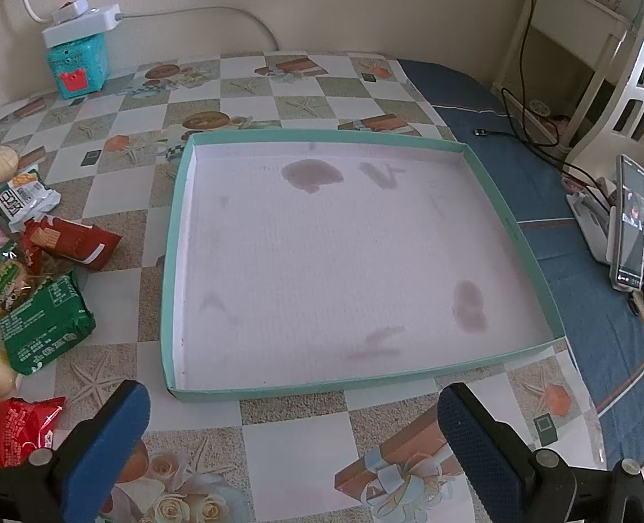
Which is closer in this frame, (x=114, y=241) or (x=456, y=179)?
(x=114, y=241)

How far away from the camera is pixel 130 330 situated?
0.203 m

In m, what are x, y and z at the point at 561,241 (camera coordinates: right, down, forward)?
(0.275, -0.027, 0.328)

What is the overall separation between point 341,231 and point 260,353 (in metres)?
0.118

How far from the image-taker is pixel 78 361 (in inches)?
7.20

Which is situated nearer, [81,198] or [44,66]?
[81,198]

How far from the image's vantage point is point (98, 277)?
8.69 inches

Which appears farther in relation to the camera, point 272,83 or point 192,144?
point 272,83

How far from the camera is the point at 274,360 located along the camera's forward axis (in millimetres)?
208

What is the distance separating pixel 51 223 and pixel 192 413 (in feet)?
0.558

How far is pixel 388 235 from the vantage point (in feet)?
0.921

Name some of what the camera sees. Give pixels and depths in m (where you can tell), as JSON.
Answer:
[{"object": "shallow teal-rimmed tray", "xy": [488, 189], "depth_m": 0.319}, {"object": "green packet", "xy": [45, 324], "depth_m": 0.169}, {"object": "stand", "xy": [593, 224]}]

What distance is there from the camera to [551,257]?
1.017ft

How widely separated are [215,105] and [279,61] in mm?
150

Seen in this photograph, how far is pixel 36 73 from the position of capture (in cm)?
35.2

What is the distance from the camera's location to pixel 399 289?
0.828ft

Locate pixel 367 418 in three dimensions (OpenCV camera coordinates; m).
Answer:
(0.030, 0.096, 0.197)

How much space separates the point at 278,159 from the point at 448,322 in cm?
20.6
